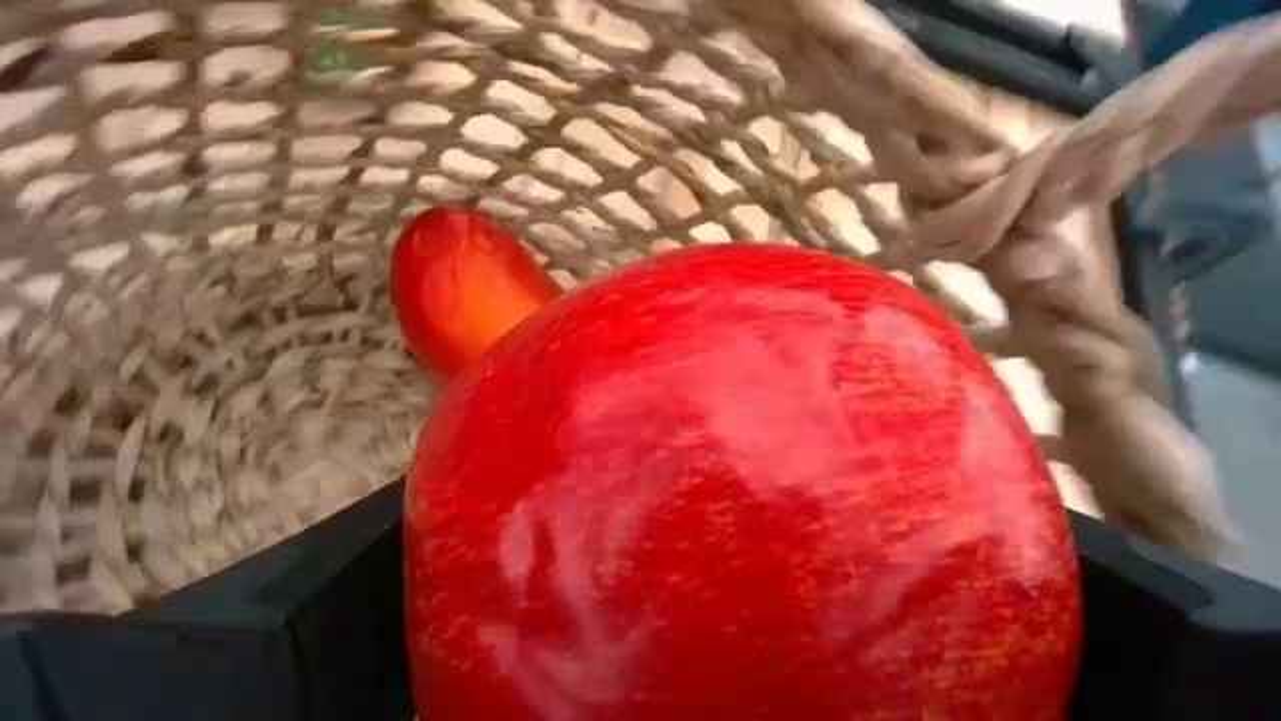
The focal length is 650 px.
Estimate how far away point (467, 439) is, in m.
0.072
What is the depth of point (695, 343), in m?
0.067
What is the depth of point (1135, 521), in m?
0.189
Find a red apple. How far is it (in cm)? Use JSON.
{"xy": [741, 481], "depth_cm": 6.1}
